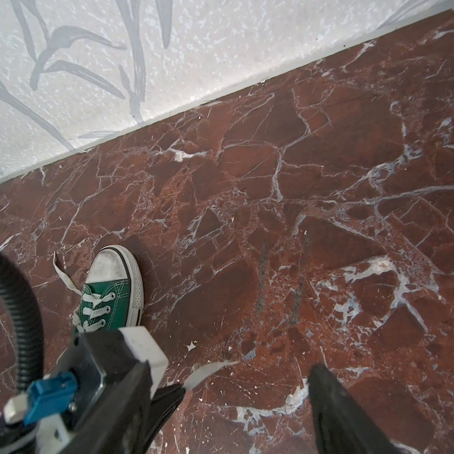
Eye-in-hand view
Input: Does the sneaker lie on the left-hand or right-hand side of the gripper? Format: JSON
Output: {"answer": "left"}
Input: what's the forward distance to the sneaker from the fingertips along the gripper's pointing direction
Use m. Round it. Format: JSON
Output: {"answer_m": 0.22}
